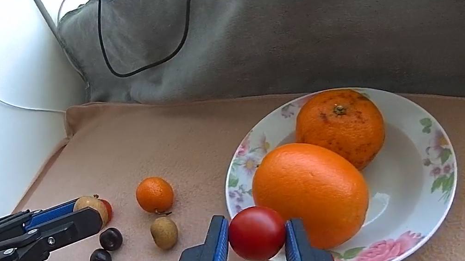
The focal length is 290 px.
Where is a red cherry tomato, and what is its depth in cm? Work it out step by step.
Location: (255, 229)
Edge pixels: (256, 206), (256, 260)
Size in the image = 260 − 206 = 54 px
Actual size ≈ 2.3 cm
Depth = focal length × actual size / size in the image = 290 × 2.3 / 54 = 12.4 cm
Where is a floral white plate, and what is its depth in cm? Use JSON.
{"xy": [412, 177], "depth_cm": 19.2}
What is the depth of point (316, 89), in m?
0.289
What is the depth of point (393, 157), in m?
0.214
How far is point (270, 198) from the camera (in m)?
0.168
